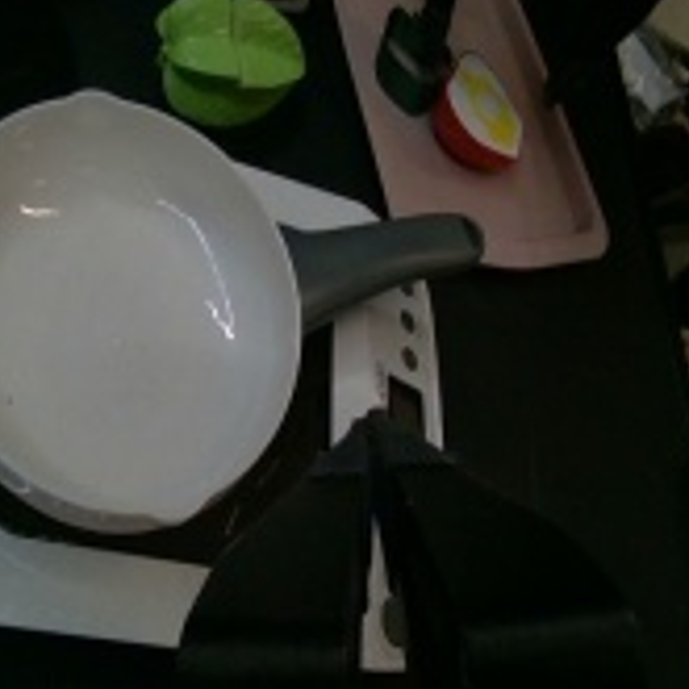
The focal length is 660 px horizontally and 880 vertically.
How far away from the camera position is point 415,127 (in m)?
0.319

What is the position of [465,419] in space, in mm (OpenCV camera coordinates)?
(49, 23, 264)

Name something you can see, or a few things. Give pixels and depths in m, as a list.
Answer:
- white pan [93, 306]: 0.172 m

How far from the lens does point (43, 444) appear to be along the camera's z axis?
15.2cm

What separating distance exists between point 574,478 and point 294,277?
15.1cm

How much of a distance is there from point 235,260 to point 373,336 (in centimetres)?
5.8

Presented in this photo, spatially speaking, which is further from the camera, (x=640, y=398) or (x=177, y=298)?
(x=640, y=398)

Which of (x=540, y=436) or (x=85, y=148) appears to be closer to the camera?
(x=85, y=148)

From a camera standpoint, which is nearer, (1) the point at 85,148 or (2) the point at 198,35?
(1) the point at 85,148

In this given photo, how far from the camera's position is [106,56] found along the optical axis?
0.267 m

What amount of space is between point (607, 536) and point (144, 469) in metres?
0.195

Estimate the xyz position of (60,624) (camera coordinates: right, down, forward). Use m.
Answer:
(-0.067, 0.050, 0.153)

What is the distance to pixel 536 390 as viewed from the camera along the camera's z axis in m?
0.284

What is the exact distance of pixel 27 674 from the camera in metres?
0.175

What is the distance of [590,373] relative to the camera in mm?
301

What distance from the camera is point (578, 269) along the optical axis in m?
0.325

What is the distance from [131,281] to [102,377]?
0.079 feet

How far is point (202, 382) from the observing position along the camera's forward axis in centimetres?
17.5
